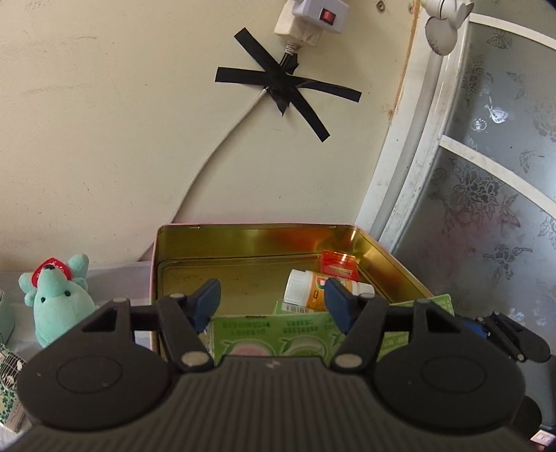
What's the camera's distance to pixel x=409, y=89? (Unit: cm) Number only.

38.7

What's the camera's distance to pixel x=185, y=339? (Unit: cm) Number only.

6.9

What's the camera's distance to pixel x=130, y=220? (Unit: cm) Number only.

30.2

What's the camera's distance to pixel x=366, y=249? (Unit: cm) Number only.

39.3

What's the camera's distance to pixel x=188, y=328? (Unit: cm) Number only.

7.6

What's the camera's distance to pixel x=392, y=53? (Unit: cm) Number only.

35.3

